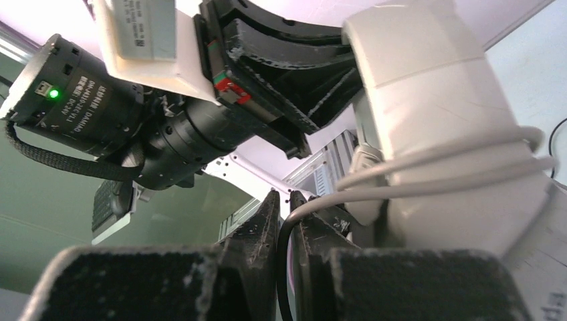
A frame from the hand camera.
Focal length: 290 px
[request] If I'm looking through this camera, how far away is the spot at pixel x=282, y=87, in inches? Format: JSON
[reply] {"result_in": 6.7}
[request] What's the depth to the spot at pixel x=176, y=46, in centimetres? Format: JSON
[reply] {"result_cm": 12.1}
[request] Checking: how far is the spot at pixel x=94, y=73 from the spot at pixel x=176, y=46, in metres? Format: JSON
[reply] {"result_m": 0.076}
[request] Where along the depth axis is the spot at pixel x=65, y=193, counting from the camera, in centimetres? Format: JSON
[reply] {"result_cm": 109.8}
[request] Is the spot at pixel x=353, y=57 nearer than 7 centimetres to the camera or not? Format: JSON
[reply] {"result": false}
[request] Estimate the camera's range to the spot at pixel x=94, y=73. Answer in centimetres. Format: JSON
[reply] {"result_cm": 16.3}
